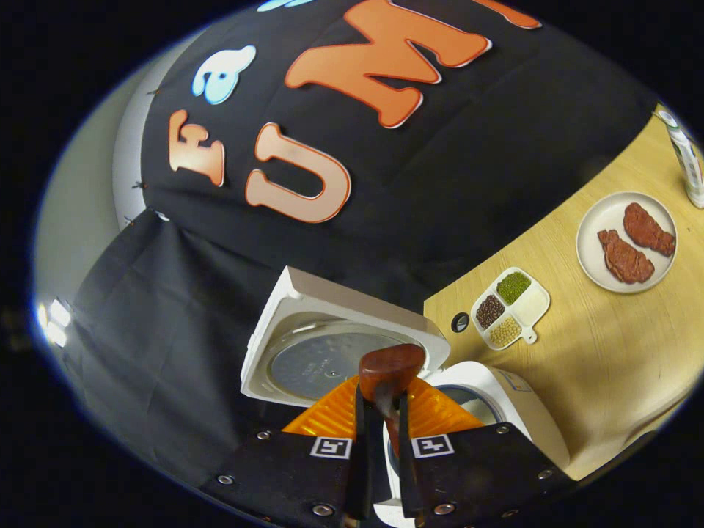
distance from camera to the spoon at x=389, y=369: 95 millimeters
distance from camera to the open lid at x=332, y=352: 244 millimeters
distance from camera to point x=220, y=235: 710 millimeters
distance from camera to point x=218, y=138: 468 millimeters
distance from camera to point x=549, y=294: 324 millimeters
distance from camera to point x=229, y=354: 720 millimeters
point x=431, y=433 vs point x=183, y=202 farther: point x=183, y=202
